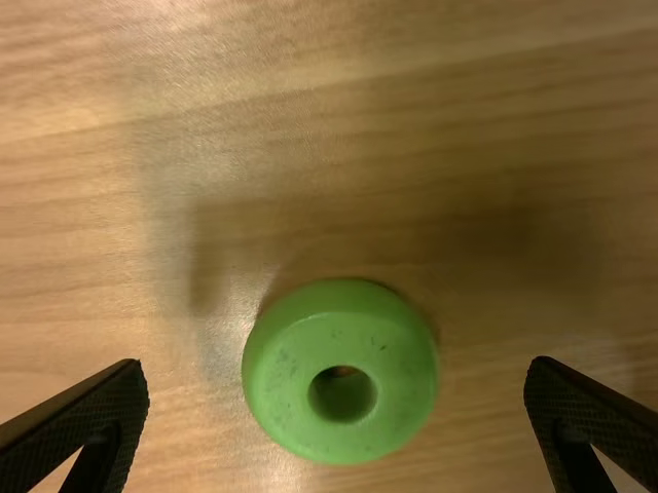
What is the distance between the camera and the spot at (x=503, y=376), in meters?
0.125 meters
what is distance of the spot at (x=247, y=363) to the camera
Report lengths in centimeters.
10.5 centimeters
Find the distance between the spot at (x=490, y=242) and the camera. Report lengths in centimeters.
11.1 centimeters
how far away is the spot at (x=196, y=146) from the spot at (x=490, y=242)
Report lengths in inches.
3.3 inches
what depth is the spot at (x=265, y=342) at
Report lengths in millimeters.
100 millimeters
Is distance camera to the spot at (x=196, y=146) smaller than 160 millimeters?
yep
